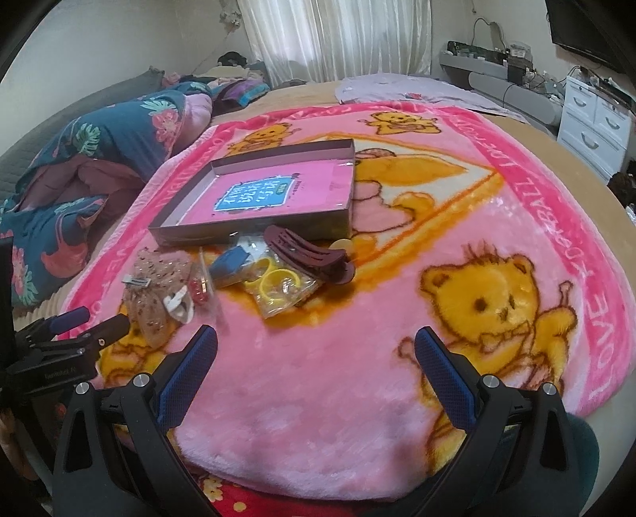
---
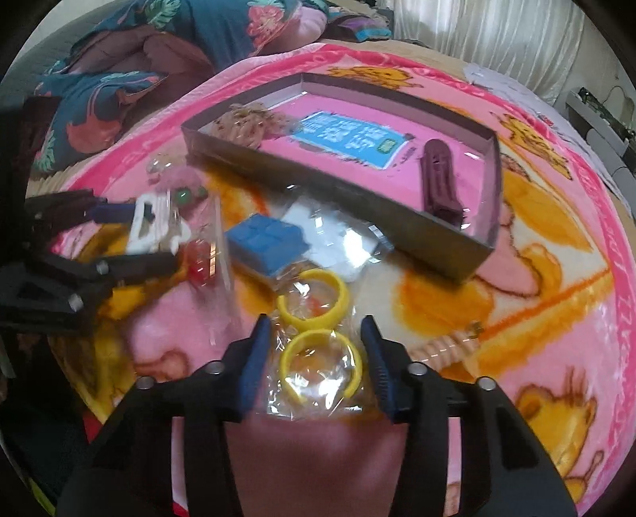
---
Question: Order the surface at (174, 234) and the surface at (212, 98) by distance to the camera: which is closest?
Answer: surface at (174, 234)

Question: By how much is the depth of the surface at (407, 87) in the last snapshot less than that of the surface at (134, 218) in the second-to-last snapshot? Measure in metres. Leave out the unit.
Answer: 0.079

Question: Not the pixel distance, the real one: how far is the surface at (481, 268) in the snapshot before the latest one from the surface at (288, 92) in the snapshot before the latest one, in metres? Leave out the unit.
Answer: 1.498

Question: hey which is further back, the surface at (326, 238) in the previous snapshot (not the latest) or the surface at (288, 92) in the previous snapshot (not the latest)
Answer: surface at (288, 92) in the previous snapshot (not the latest)

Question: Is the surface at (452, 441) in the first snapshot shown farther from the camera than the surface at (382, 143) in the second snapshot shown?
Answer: No

